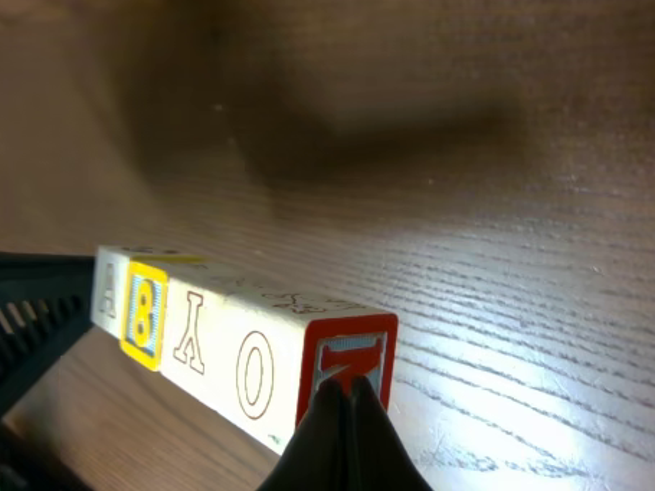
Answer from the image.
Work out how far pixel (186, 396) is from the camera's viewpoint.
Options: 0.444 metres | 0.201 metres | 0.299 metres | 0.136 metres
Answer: 0.299 metres
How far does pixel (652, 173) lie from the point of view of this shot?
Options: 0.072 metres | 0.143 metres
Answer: 0.143 metres
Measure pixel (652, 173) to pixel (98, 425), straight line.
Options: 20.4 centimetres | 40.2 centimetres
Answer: 40.2 centimetres
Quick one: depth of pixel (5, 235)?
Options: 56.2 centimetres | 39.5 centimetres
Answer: 39.5 centimetres
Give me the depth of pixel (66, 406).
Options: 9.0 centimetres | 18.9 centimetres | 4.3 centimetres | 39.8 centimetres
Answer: 39.8 centimetres
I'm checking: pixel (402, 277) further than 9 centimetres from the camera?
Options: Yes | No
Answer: Yes
